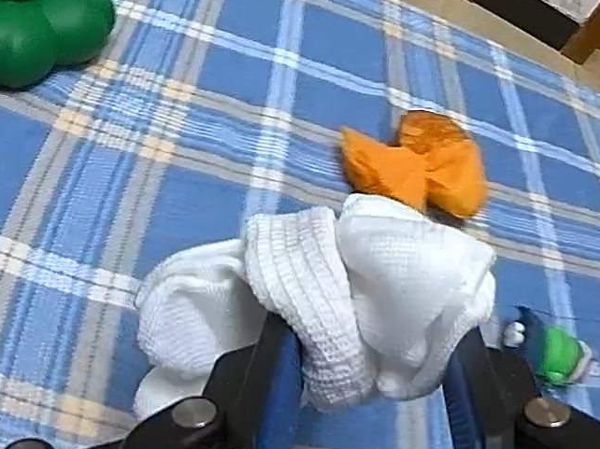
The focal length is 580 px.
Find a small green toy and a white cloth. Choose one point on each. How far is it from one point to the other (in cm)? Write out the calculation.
Small green toy: pixel (554, 355), depth: about 22.1 cm
White cloth: pixel (378, 291), depth: about 10.3 cm
Offset across the image: about 9.3 cm
Depth offset = 22.1 - 10.3 = 11.8 cm
Distance = sqrt(offset across the image^2 + depth offset^2) = sqrt(9.3^2 + 11.8^2) = 15.0 cm
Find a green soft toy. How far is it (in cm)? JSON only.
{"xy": [20, 9], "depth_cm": 20.0}
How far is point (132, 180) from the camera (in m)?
0.208
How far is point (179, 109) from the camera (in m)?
0.243
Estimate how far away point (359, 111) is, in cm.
29.5
